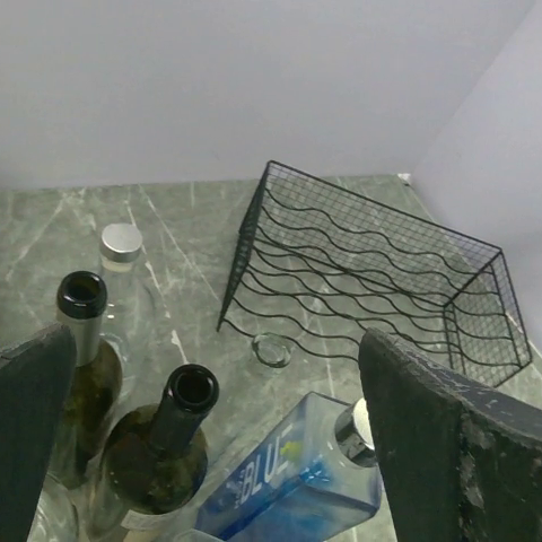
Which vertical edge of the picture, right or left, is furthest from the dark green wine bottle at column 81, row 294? Right
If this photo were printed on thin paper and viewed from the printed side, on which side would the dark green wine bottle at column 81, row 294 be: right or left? Left
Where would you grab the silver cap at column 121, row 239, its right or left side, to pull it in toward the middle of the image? Right
